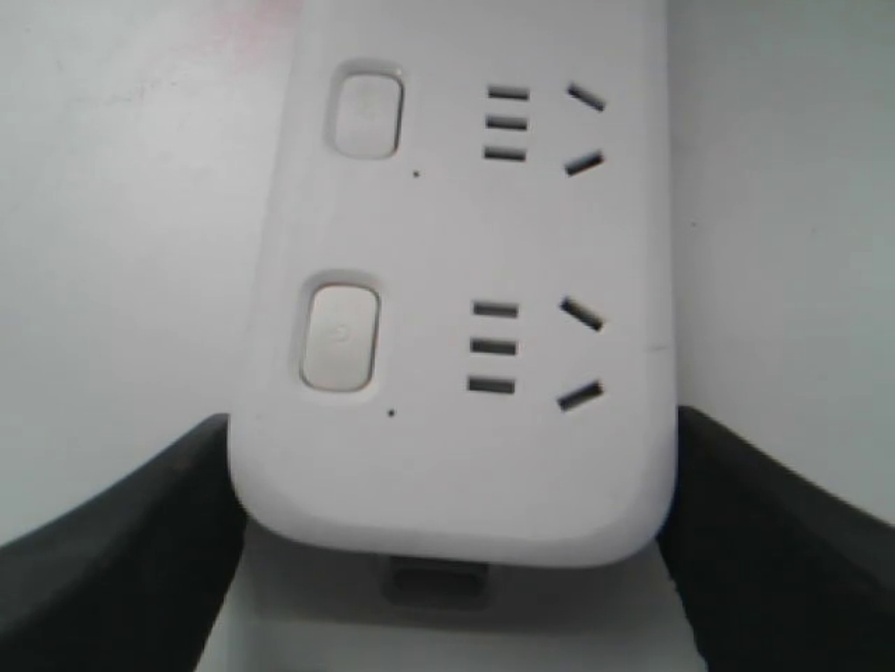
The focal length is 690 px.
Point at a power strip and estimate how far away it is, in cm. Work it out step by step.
Pixel: (457, 384)
Opposite edges: (258, 283), (669, 283)
Apparent span = 669 − 258 = 411 px
Real span ≈ 6.2 cm
Depth = focal length × real span / apparent span = 690 × 6.2 / 411 = 10.4 cm
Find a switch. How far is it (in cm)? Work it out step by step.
Pixel: (340, 342)
Opposite edges: (334, 391), (347, 285)
Apparent span = √((347 − 334)² + (391 − 285)²) = 107 px
Real span ≈ 1.6 cm
Depth = focal length × real span / apparent span = 690 × 1.6 / 107 = 10.3 cm
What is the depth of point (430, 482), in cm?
9.4
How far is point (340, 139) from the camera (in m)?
0.110
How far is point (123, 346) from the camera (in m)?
0.136
